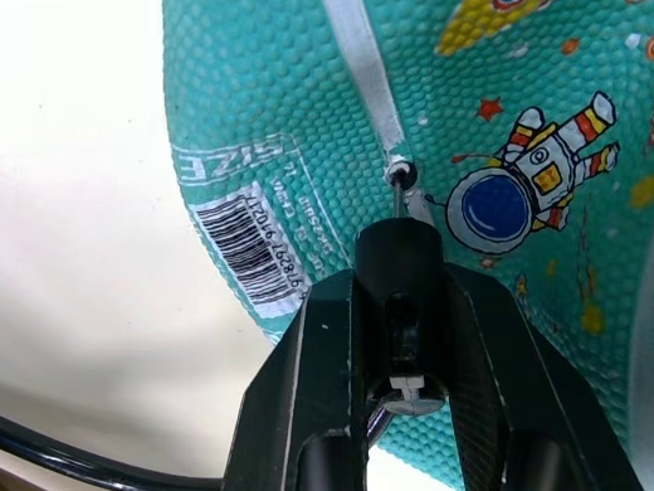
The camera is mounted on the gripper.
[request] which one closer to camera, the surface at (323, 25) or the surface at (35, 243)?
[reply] surface at (323, 25)
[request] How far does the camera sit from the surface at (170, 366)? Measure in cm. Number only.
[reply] 16.9
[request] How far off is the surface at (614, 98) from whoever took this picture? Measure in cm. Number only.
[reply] 8.4
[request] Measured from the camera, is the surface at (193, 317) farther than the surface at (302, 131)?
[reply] yes
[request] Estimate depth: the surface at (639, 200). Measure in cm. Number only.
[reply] 7.6
